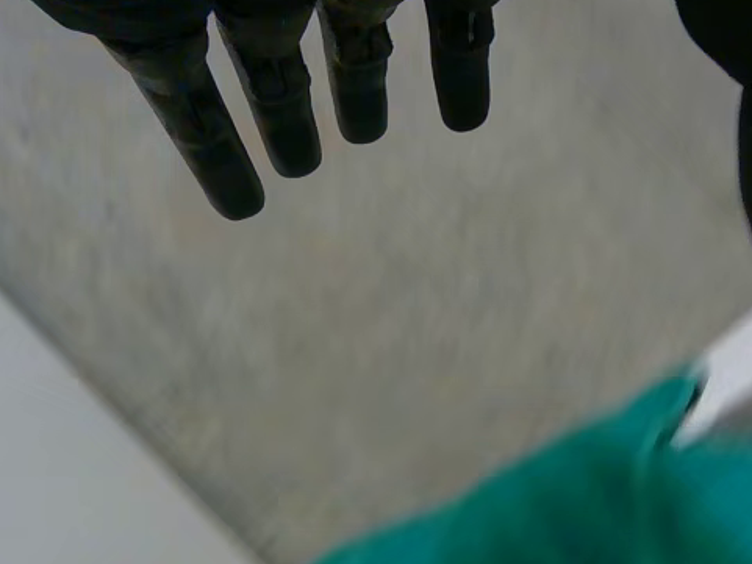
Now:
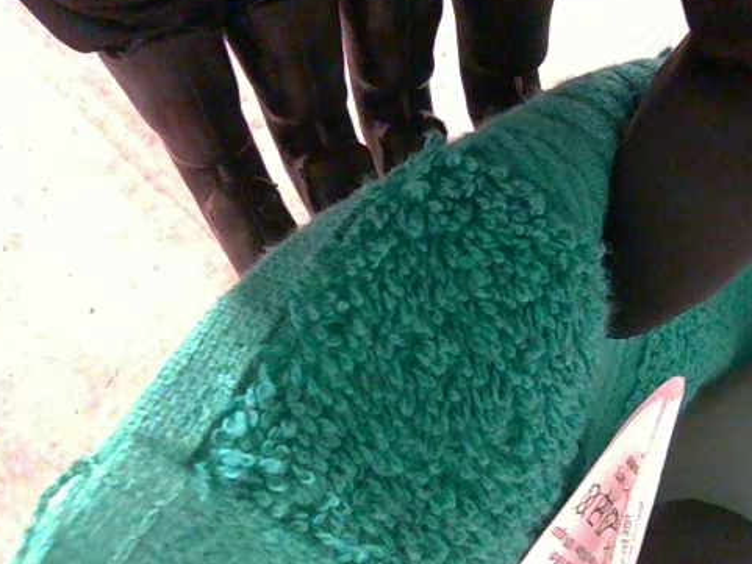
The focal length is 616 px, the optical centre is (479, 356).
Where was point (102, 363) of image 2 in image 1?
[475, 186]
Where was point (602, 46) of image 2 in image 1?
out of view
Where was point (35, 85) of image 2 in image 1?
out of view
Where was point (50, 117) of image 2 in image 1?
out of view
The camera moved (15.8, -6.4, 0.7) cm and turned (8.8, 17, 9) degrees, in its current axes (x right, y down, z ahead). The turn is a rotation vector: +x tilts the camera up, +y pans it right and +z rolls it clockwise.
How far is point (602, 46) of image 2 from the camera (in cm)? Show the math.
In image 1: out of view, so can't triangulate
Depth ≈ 83.0 cm
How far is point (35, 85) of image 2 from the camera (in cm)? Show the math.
In image 1: out of view, so can't triangulate
Depth ≈ 56.5 cm
